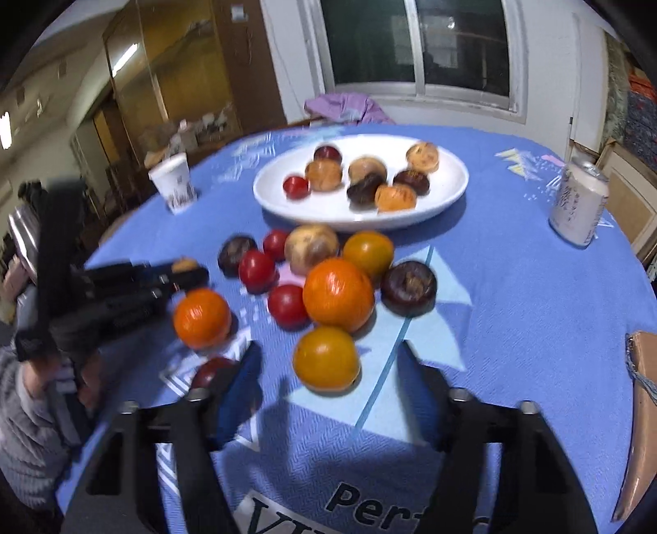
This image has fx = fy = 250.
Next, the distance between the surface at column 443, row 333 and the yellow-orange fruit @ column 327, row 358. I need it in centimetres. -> 8.4 centimetres.
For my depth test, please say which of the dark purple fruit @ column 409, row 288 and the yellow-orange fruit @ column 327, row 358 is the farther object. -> The dark purple fruit.
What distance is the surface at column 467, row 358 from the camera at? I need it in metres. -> 0.140 metres.
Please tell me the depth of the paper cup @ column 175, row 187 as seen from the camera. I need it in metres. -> 0.334 metres.
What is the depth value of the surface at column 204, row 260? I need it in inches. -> 10.0 inches.
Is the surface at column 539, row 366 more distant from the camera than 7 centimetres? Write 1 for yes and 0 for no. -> 1
